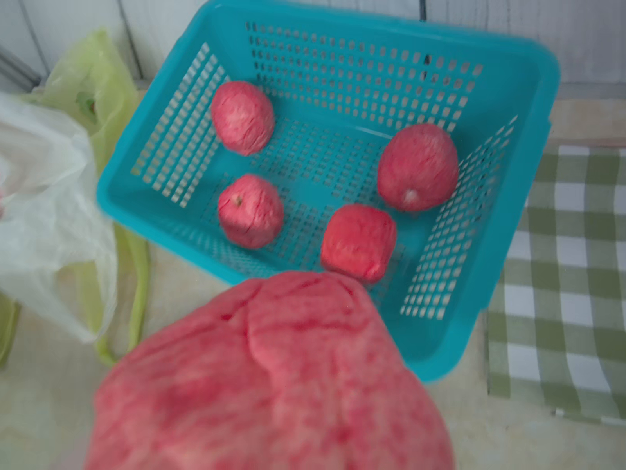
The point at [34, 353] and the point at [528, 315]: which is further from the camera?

the point at [34, 353]

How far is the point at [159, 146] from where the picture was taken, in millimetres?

~290 mm

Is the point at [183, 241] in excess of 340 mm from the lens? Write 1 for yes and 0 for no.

0

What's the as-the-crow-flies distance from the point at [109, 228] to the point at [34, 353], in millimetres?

~228 mm

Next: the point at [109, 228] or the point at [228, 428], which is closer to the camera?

the point at [228, 428]

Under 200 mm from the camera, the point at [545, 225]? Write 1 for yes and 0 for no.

0

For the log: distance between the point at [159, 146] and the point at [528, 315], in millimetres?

~404 mm

